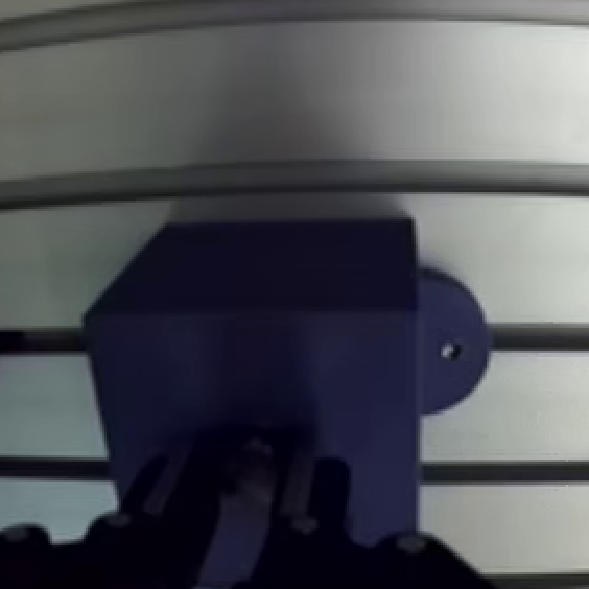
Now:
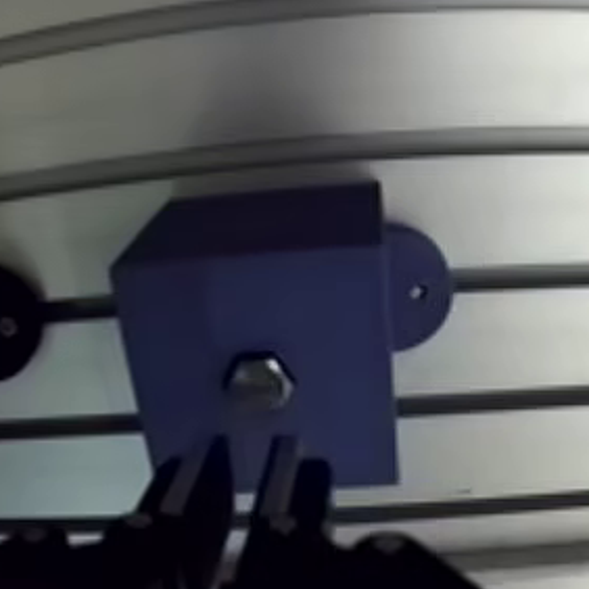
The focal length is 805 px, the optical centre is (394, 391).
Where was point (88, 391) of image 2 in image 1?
[44, 432]
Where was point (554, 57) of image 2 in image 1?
[588, 84]
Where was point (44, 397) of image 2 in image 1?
out of view
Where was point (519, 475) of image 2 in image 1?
[514, 553]
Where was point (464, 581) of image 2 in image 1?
on the gripper
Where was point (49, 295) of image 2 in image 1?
out of view
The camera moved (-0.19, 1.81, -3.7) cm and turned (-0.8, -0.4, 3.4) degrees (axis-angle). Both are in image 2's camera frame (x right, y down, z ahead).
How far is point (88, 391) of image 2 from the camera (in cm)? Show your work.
Match in image 1: (44, 432)
Lens distortion: too large to triangulate
Depth: about 29.9 cm
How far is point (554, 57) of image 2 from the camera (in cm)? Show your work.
Match in image 1: (588, 84)
Lens distortion: too large to triangulate
Depth: about 24.5 cm
